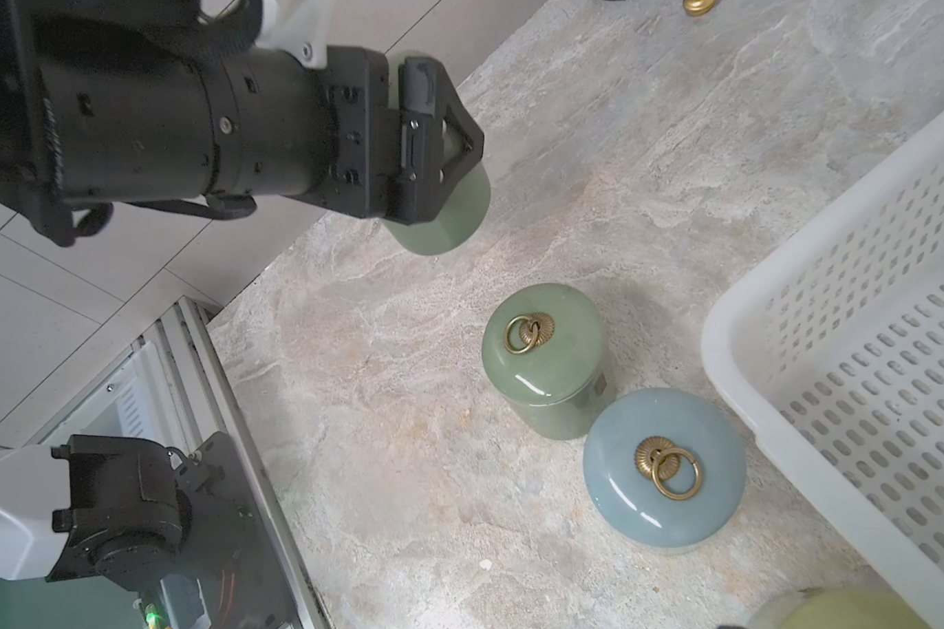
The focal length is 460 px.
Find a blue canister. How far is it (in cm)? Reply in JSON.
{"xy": [664, 451], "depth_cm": 23.5}
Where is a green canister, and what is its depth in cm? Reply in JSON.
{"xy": [544, 336], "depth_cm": 28.7}
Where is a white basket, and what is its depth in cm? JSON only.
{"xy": [934, 356], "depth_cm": 28.9}
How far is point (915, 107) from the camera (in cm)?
35.1
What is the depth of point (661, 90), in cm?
44.2
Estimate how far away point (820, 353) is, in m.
0.311
